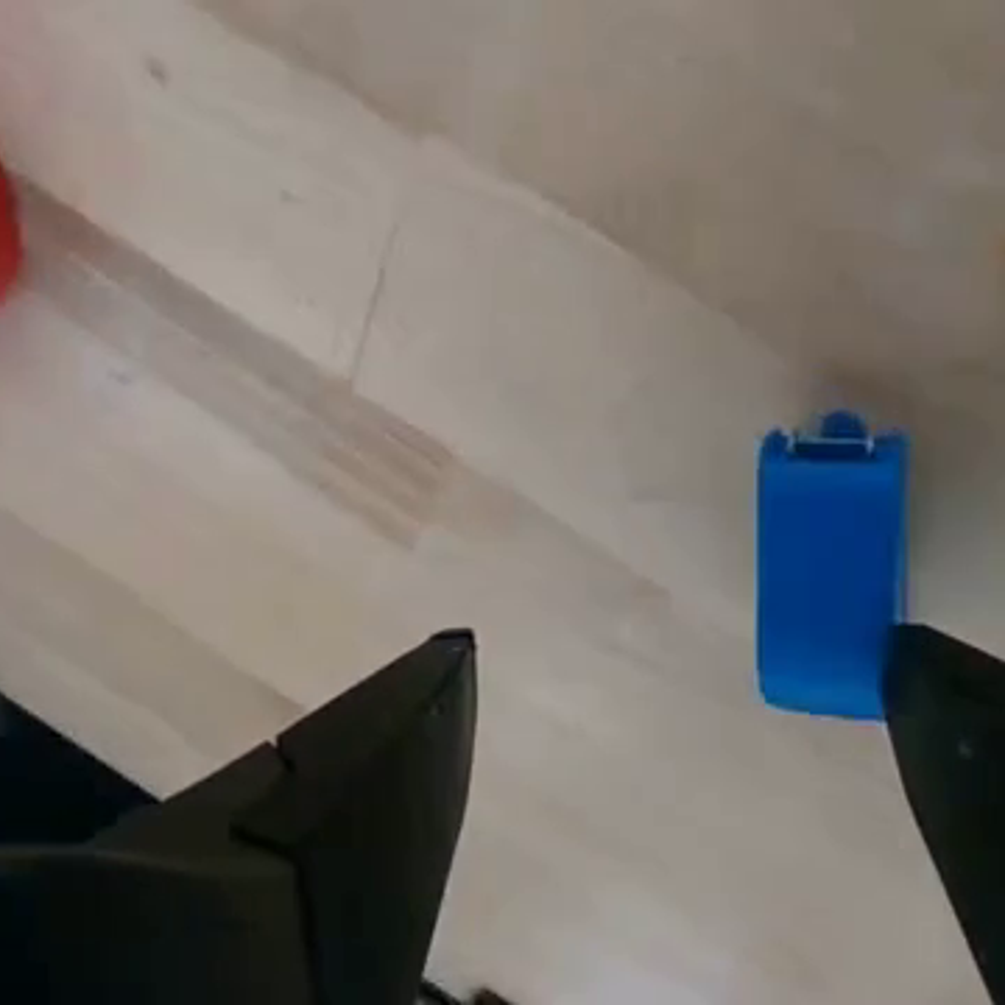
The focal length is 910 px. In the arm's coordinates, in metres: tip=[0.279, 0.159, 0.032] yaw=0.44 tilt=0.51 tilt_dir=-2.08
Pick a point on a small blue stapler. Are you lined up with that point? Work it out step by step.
Small blue stapler: pixel (830, 568)
Spot straight below the gripper: (753, 507)
Gap right in the image ~ 0.014 m
Gap up in the image ~ 0.008 m, after correcting for the viewing angle (in raw pixels, the point is below the landing spot)
Image right, in the arm's axes = (cos(yaw), sin(yaw)) = (cos(0.44), sin(0.44)) = (0.905, 0.426)
Image up, in the arm's axes = (-sin(yaw), cos(yaw)) = (-0.426, 0.905)
Move = gap right * image right + gap up * image up = 0.014 * (0.905, 0.426) + 0.008 * (-0.426, 0.905) = (0.009, 0.013) m
New position = tip + move = (0.279, 0.159) + (0.009, 0.013) = (0.288, 0.172) m
Length of the move = sqrt(0.009**2 + 0.013**2) = 0.016 m
Lined up (within 0.02 m)? 0.016 < 0.02, so yes
